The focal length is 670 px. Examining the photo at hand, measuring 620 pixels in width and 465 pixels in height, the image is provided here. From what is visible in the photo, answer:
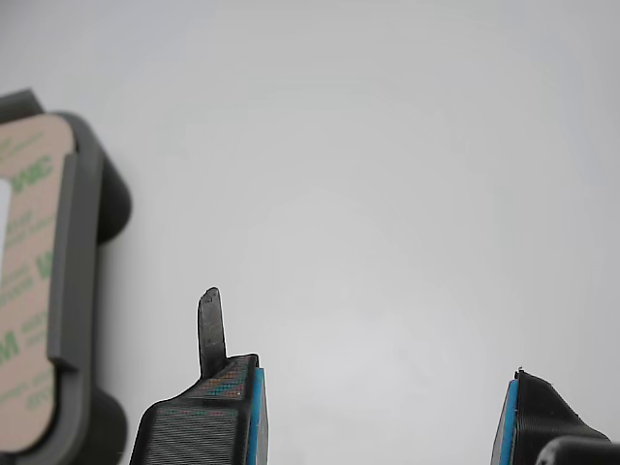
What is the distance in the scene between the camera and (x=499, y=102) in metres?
0.30

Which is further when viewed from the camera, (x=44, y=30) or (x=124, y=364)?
(x=44, y=30)

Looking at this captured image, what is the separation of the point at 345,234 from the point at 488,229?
0.06m

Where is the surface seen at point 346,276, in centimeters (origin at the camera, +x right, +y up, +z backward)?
(1.0, -1.1, -26.5)

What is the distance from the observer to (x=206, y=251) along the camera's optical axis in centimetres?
27.5

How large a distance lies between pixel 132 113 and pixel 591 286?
226mm

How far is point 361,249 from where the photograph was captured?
0.882ft

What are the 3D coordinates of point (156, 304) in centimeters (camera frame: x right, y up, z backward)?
(-6.7, -2.3, -26.7)

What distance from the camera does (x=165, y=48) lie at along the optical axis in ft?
1.07

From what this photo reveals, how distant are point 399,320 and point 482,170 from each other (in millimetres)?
76

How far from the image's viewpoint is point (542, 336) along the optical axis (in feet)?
0.83

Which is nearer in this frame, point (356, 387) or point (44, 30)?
point (356, 387)

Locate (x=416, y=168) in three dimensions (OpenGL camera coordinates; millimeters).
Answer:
(41, 35, -288)

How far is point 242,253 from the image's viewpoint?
0.27 metres

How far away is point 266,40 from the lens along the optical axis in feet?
1.06

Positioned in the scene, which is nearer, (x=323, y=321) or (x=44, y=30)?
(x=323, y=321)

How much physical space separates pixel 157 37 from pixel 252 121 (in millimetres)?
82

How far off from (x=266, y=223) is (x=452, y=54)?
0.13m

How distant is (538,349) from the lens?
251 mm

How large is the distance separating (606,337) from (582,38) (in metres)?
0.17

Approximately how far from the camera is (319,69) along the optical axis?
12.36 inches
